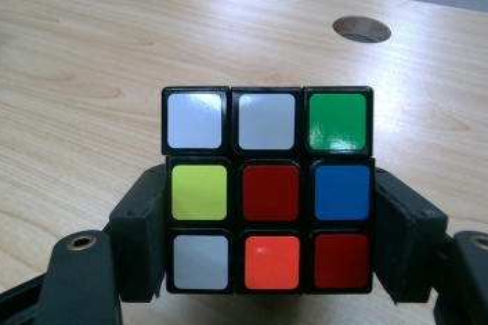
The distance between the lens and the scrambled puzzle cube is 80 mm.
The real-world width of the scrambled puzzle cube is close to 55 mm.
